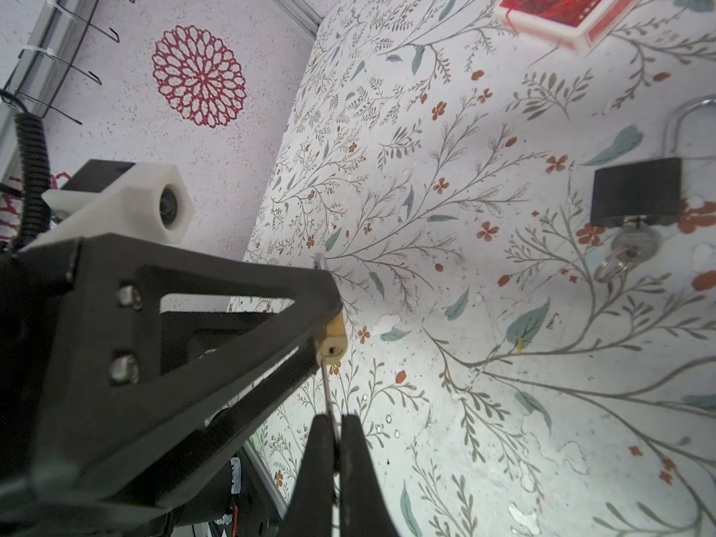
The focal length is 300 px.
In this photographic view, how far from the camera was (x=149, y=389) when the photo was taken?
0.230ft

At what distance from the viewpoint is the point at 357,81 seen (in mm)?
425

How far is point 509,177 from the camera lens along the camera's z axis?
218 mm

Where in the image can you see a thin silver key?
(328,395)

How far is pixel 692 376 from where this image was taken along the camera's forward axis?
0.135 m

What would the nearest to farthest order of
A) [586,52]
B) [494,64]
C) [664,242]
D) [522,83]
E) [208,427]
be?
[208,427], [664,242], [586,52], [522,83], [494,64]

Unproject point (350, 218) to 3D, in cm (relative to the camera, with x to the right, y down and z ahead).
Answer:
(-1.0, -5.4, 34.5)

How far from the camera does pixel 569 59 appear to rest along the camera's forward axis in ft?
0.687

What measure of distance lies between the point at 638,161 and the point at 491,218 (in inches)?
3.03

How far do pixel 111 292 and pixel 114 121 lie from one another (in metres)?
0.588

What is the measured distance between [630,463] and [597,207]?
112 mm

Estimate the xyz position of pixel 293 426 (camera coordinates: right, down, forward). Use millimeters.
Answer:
(-69, 155, 316)

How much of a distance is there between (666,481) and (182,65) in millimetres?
755

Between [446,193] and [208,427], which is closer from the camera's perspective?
[208,427]

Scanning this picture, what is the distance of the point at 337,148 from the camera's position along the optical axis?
0.413 metres

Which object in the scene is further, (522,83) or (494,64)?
(494,64)

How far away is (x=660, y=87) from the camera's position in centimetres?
17.0

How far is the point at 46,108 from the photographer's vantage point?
1.359ft
